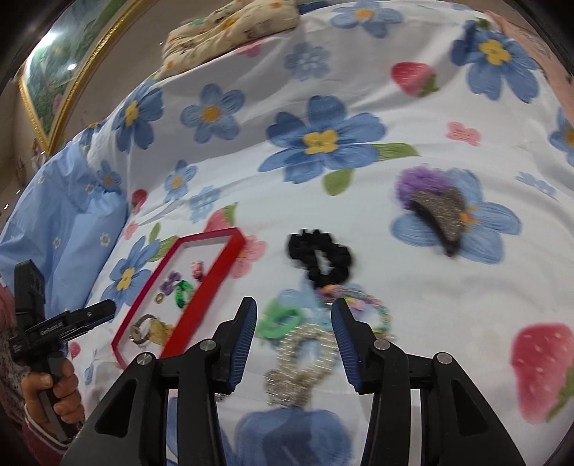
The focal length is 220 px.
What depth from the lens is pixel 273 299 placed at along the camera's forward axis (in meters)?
0.25

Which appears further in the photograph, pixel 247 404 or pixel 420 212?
pixel 420 212

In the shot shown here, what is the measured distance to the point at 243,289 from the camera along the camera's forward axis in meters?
0.28

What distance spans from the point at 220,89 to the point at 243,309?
56.7 cm

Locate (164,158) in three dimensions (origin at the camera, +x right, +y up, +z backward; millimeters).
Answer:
(-394, 271, -567)

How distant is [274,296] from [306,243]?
0.07 m

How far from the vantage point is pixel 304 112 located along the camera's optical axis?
457mm

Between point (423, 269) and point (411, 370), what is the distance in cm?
15.9

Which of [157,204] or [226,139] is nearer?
[226,139]

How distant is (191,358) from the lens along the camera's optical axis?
0.222 feet

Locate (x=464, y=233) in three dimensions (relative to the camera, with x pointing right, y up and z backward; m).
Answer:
(0.195, 0.014, -0.194)

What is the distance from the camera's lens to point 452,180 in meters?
0.25

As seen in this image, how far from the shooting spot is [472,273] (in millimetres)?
163

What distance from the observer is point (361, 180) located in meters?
0.33

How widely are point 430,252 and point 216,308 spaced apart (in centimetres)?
27.3

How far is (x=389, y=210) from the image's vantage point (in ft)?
0.89

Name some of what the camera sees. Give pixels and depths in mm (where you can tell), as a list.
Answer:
- patterned cushion [229, 25]
- beaded bracelet [362, 305]
- green ring [278, 321]
- tray [204, 297]: 280 mm
- black scrunchie [323, 258]: 249 mm
- blue pillow [60, 222]
